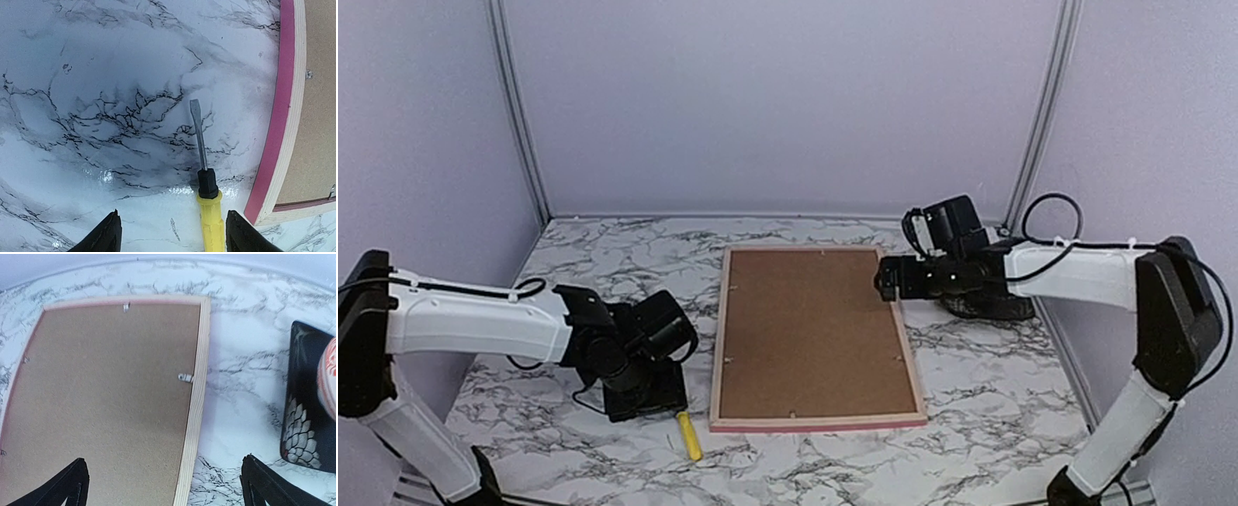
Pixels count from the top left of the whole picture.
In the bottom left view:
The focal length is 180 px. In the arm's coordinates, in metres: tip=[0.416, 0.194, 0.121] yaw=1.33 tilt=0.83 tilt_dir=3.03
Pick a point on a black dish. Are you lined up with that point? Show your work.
Black dish: at (309, 411)
Spot straight below the gripper: (177, 458)
Offset right in the picture ~ 0.171 m
Offset up in the picture ~ 0.037 m
Picture right, in the arm's axes = (cos(yaw), sin(yaw)) = (cos(1.33), sin(1.33)) = (0.238, 0.971)
Picture up, in the arm's axes = (-sin(yaw), cos(yaw)) = (-0.971, 0.238)
Move = offset right * picture right + offset up * picture up = 0.171 * (0.238, 0.971) + 0.037 * (-0.971, 0.238) = (0.005, 0.175) m
Goal = tip + move = (0.416, 0.194) + (0.005, 0.175) = (0.421, 0.369) m
Length of the move = sqrt(0.005**2 + 0.175**2) = 0.175 m
Lined up (within 0.02 m)? 0.175 >= 0.02, so no
